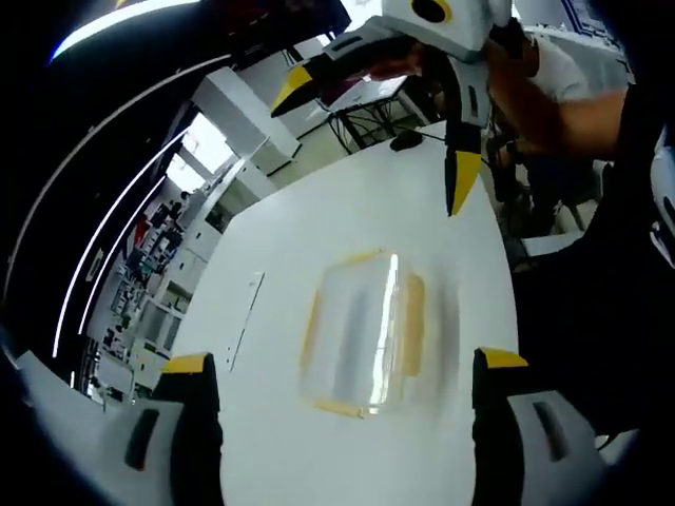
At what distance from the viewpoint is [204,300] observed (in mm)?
773

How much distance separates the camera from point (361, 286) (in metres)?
0.278

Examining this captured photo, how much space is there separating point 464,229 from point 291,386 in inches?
15.59

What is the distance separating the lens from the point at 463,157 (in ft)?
0.423

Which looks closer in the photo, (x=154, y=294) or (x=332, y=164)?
(x=332, y=164)

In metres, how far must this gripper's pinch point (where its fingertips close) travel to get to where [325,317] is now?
0.164

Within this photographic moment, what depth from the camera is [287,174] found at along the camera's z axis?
3503 mm

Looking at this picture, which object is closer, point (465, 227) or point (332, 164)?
point (465, 227)

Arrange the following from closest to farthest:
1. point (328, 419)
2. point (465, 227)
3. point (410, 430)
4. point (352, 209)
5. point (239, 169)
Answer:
1. point (410, 430)
2. point (328, 419)
3. point (465, 227)
4. point (352, 209)
5. point (239, 169)

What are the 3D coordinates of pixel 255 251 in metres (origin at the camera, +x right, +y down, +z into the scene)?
(-0.295, -0.001, 0.713)

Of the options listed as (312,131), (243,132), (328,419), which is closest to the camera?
(328,419)

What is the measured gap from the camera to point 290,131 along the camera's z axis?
4.383 m

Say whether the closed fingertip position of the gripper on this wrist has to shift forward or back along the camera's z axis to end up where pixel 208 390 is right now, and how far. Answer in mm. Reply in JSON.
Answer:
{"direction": "back", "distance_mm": 57}

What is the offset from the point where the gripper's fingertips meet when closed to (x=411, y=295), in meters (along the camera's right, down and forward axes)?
(0.077, -0.003, 0.107)

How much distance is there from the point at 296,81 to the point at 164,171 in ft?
23.589

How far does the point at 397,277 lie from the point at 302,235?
386 millimetres

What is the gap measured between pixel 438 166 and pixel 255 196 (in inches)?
111.36

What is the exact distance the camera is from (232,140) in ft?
11.782

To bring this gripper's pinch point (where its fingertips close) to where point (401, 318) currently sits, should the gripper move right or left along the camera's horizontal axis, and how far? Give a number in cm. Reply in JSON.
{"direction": "right", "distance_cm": 6.3}

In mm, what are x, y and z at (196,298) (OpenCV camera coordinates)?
(-668, 215, 841)

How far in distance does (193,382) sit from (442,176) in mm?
496

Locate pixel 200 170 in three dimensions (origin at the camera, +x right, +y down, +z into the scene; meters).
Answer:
(-3.782, -2.166, 4.758)

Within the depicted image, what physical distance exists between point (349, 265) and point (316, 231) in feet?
0.873

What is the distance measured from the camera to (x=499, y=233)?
28.0 centimetres

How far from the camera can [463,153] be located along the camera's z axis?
12.8 centimetres

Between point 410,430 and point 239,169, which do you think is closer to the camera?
point 410,430

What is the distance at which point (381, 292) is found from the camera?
25.4cm
